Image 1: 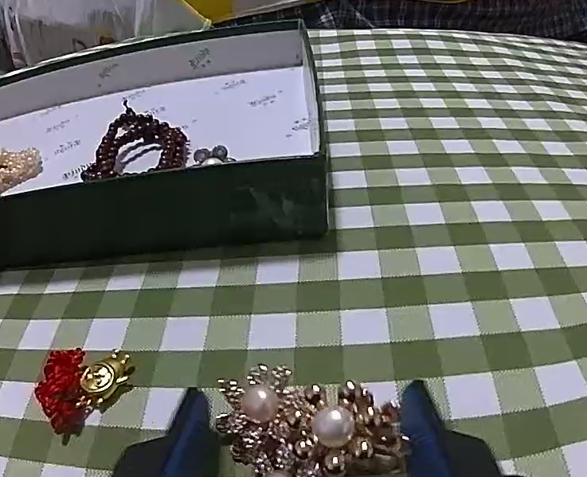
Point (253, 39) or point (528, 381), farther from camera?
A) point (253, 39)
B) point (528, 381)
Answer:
A
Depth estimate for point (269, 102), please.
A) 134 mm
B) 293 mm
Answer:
B
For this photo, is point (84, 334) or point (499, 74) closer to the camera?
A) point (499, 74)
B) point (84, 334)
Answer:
B
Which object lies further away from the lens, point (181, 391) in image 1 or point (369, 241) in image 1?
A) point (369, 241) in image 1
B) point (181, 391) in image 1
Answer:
A
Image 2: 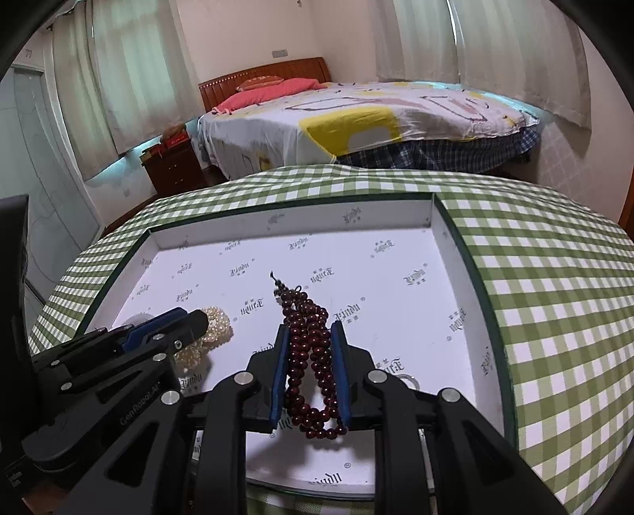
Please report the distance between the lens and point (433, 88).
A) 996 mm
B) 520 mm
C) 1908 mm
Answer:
A
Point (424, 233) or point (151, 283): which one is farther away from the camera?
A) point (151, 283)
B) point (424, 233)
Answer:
A
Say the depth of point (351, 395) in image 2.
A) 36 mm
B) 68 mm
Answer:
B
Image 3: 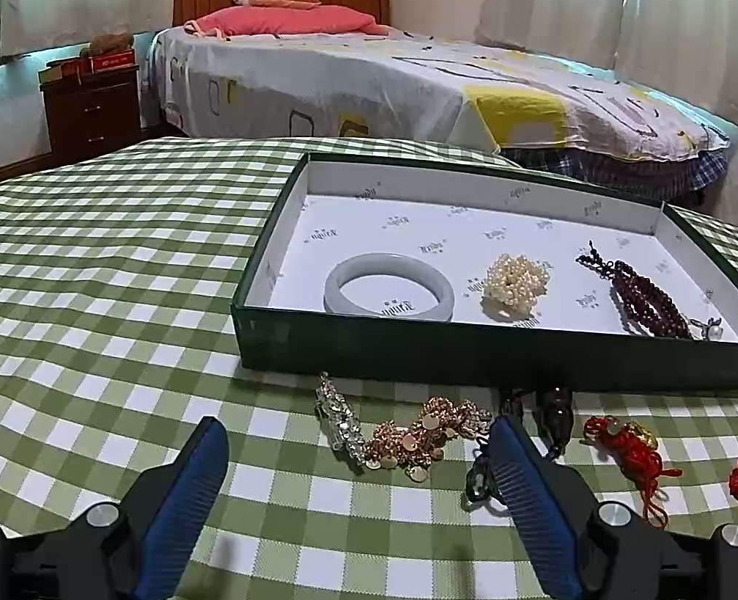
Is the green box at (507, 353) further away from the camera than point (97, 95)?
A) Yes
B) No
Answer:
B
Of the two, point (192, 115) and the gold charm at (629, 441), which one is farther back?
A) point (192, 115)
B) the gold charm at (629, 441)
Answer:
A
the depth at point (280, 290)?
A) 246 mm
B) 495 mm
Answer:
A
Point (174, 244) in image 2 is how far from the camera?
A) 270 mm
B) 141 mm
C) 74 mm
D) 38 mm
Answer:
A
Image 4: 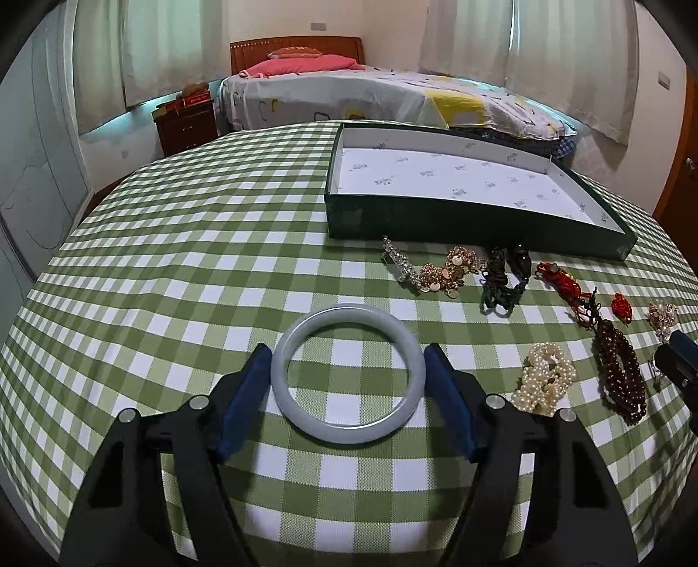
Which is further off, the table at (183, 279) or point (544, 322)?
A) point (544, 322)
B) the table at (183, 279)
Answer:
B
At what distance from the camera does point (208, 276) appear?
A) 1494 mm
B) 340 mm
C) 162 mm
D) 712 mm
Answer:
C
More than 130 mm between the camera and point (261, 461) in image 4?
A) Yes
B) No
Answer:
B
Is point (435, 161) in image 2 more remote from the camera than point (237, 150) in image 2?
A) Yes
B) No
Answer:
B
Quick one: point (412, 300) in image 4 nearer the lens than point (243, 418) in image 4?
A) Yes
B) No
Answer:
B
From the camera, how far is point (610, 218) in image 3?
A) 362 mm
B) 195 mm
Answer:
A
